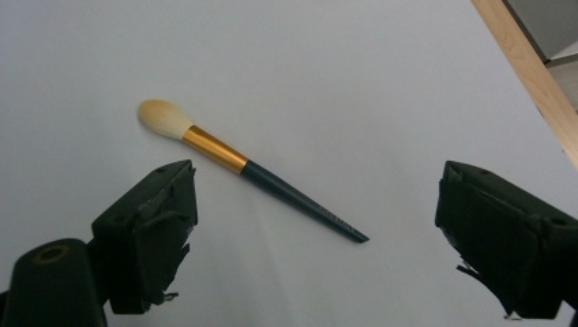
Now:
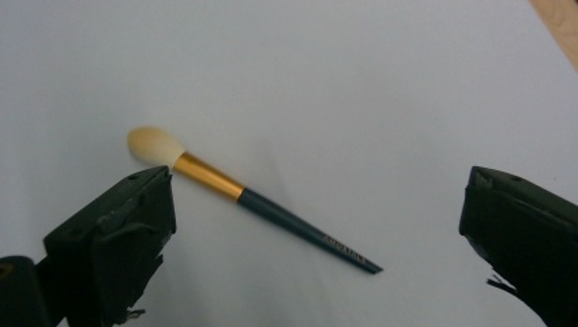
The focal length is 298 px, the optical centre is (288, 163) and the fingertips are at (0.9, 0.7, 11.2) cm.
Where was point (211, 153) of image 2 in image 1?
[216, 129]
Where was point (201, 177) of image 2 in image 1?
[207, 148]
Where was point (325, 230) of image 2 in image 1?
[318, 202]
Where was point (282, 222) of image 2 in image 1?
[281, 193]
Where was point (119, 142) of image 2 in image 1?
[129, 113]
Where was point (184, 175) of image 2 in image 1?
[192, 144]
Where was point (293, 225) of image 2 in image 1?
[291, 196]
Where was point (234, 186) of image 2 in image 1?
[238, 158]
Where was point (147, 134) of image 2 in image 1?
[159, 107]
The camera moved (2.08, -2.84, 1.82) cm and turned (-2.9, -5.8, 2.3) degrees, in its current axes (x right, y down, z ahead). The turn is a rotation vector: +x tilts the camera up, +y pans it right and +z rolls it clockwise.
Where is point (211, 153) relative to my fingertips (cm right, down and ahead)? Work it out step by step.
Same point in image 1: (216, 129)
Lens distortion: small
Corrected for the turn = (216, 129) rotated by (2.9, 5.8, -2.3) degrees = (245, 117)
Disparity in y = 117 - 153 = -36 px
Pixels from centre = 117 - 163 = -46 px
Depth = (focal length * move down - pixels from centre * move ahead) / disparity = (298 * (-2.84) - (-46) * 1.82) / (-36) = (-846.32 - (-83.72)) / (-36) = -762.6 / (-36) = 21.2 cm
Right of the camera = (x - centre x) * depth / focal length = (211 - 288) * 21.2 / 298 = -5.5 cm
Down from the camera = (y - centre y) * depth / focal length = (153 - 163) * 21.2 / 298 = -0.7 cm
From the fingertips = (right, down, depth) - fingertips = (-5.5, -0.7, 21.2) - (0.9, 0.7, 11.2) = (-6.4, -1.4, 10.0) cm
Between the fingers? no
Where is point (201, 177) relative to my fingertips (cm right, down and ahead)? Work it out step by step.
Same point in image 1: (207, 148)
Lens distortion: small
Corrected for the turn = (207, 148) rotated by (2.9, 5.8, -2.3) degrees = (238, 136)
Disparity in y = 136 - 177 = -41 px
Pixels from centre = 136 - 163 = -27 px
Depth = (focal length * move down - pixels from centre * move ahead) / disparity = (298 * (-2.84) - (-27) * 1.82) / (-41) = (-846.32 - (-49.14)) / (-41) = -797.18 / (-41) = 19.4 cm
Right of the camera = (x - centre x) * depth / focal length = (201 - 288) * 19.4 / 298 = -5.7 cm
Down from the camera = (y - centre y) * depth / focal length = (177 - 163) * 19.4 / 298 = 0.9 cm
From the fingertips = (right, down, depth) - fingertips = (-5.7, 0.9, 19.4) - (0.9, 0.7, 11.2) = (-6.6, 0.2, 8.2) cm
Between the fingers? no
